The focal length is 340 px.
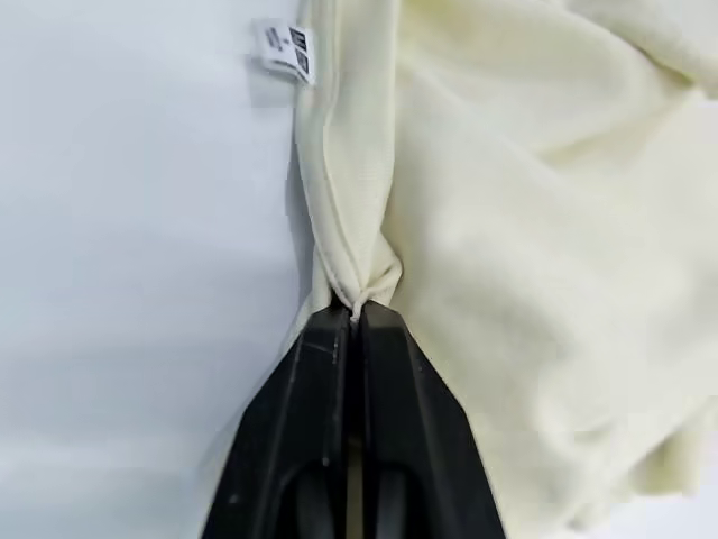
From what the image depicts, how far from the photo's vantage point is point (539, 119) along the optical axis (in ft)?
0.373

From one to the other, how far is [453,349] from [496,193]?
0.156ft

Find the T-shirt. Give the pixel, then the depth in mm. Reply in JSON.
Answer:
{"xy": [528, 226], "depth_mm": 103}

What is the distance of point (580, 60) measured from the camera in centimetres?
12.1

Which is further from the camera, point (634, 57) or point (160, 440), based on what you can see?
point (634, 57)

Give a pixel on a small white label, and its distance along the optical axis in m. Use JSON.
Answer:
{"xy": [285, 46], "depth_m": 0.094}

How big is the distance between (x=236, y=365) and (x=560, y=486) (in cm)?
9.6

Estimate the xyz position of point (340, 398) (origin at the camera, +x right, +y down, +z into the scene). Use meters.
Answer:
(-0.003, 0.020, 0.061)

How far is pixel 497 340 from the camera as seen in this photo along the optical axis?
0.304 feet

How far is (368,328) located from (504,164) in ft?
0.226

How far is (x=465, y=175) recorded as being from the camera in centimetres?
9.8

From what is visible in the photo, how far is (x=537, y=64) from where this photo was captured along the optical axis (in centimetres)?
11.6

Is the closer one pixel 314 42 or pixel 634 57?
pixel 314 42

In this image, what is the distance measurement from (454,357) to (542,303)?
28 millimetres

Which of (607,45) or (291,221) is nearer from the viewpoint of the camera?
(291,221)

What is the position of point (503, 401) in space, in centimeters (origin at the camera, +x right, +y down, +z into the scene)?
(3.9, 3.0, 9.2)

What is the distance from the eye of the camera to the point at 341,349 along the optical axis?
0.232 ft

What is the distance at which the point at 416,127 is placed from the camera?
3.85 inches

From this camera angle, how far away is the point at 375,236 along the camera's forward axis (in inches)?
3.69
